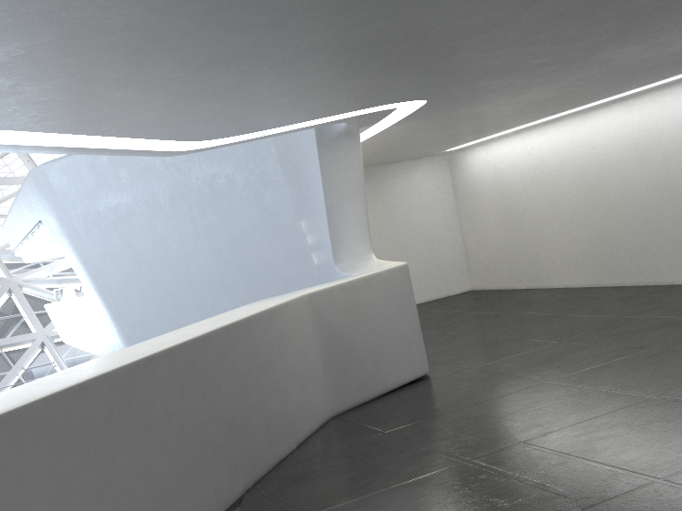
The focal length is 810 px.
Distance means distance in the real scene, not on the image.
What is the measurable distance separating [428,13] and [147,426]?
13.3 feet

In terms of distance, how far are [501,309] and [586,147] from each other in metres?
3.95

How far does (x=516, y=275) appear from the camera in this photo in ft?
67.9

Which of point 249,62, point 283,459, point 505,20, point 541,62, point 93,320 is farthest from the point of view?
point 93,320

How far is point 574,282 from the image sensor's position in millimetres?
18846

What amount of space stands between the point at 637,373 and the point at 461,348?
169 inches

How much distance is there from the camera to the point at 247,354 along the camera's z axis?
8.70 meters

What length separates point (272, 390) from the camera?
9114mm

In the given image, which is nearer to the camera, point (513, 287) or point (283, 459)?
point (283, 459)

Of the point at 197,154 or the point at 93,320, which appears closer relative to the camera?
the point at 197,154

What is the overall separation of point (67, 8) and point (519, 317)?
13.1 m

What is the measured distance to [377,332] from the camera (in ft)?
37.5

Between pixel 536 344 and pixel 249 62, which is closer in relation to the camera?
pixel 249 62

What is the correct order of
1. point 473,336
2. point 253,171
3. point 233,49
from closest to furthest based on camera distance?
point 233,49 → point 473,336 → point 253,171

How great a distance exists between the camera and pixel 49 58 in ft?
16.1

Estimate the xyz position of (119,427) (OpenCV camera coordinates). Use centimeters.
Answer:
(-177, 138, 640)

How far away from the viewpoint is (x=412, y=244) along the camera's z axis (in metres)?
21.9

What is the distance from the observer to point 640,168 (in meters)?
16.5

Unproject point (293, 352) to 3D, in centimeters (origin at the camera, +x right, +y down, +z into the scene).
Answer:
(-59, 118, 985)

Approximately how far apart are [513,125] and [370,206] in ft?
16.3

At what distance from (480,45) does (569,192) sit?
36.6 ft

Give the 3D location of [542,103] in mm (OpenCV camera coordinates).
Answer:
(3525, -2673, 14341)

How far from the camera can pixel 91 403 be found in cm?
613
